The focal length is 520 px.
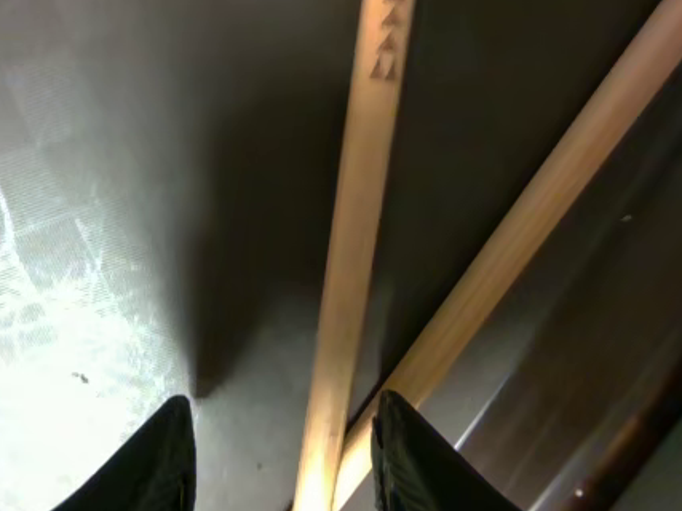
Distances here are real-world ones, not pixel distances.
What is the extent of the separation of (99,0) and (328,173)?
47 mm

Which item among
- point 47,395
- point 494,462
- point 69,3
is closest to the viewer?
point 69,3

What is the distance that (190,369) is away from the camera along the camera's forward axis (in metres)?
0.100

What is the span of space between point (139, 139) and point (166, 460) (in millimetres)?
52

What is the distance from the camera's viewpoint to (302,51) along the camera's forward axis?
0.085m

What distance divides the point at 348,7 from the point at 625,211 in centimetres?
6.4

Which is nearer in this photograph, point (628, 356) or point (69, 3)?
point (69, 3)

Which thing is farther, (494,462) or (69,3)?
(494,462)

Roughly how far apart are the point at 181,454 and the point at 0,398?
4.1 centimetres

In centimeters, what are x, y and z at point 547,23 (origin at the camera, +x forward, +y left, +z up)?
(9.2, -3.5, 4.0)

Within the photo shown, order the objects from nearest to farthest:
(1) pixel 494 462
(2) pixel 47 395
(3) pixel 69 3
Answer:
(3) pixel 69 3
(2) pixel 47 395
(1) pixel 494 462

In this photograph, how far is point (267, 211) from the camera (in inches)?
3.66

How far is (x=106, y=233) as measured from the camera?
0.290 feet

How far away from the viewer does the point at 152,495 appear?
0.070 metres

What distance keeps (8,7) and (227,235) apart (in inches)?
1.99

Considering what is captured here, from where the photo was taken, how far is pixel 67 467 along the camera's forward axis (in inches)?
4.01

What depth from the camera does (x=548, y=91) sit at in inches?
3.78

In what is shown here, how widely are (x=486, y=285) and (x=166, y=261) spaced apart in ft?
0.195

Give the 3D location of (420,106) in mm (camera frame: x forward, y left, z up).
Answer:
(92, -14, 26)

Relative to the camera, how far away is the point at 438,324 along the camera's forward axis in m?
0.104

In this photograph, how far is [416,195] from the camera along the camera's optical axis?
0.097 metres

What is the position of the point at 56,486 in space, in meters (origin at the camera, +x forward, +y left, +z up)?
(0.103, 0.060, -0.049)

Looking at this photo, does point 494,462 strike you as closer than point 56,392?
No
